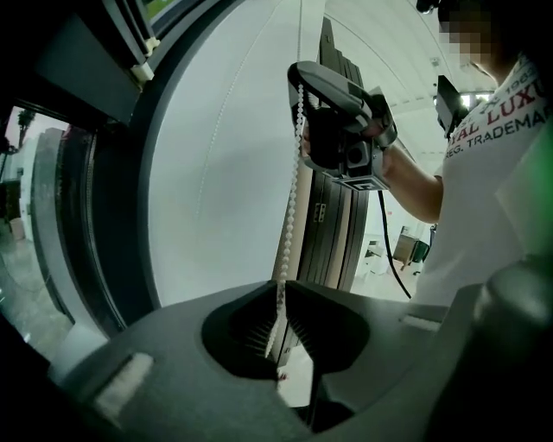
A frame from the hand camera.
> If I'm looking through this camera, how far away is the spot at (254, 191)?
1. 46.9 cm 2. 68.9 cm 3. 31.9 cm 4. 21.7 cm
4. 21.7 cm
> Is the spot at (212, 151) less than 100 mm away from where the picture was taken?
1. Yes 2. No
2. No
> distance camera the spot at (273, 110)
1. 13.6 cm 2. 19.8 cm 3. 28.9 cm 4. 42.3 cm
2. 19.8 cm
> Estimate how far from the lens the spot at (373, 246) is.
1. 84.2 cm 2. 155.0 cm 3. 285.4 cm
2. 155.0 cm
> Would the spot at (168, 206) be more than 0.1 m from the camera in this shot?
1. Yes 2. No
1. Yes
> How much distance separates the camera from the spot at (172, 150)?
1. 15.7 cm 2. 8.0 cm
1. 15.7 cm
